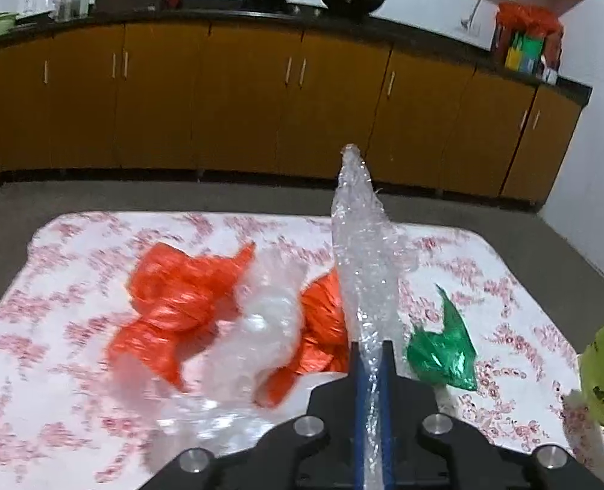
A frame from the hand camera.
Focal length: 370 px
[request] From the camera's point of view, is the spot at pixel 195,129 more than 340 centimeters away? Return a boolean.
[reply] False
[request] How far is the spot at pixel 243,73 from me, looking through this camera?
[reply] About 138 centimeters.
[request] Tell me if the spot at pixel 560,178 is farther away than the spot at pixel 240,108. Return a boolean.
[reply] True
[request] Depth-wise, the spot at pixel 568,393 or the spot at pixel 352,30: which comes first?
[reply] The spot at pixel 568,393.
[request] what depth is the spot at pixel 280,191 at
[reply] About 166 centimeters.
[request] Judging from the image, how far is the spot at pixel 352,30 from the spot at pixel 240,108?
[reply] About 56 centimeters.
